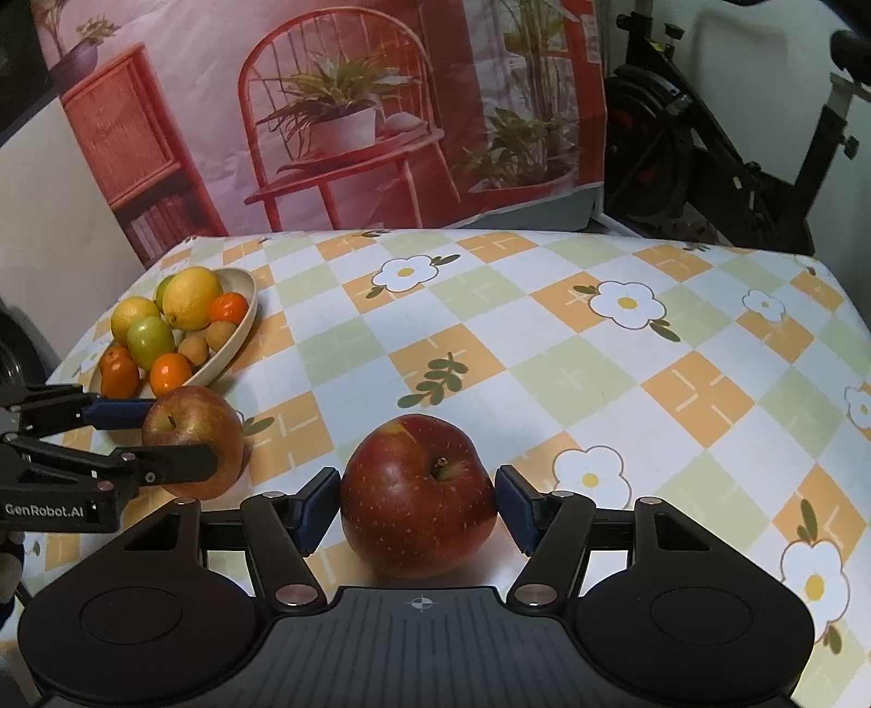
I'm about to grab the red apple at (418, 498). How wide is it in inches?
Roughly 2.0 inches

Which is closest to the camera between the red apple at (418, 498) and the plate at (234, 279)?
The red apple

